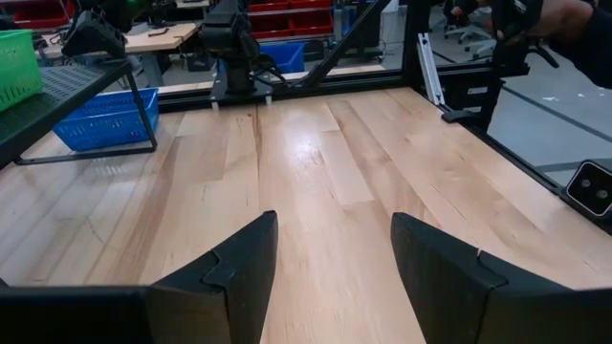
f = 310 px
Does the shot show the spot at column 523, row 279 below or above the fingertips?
below
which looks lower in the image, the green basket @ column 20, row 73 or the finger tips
the finger tips
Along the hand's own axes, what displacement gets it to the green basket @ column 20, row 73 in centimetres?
28.7 left, 4.7 up and 21.2 forward
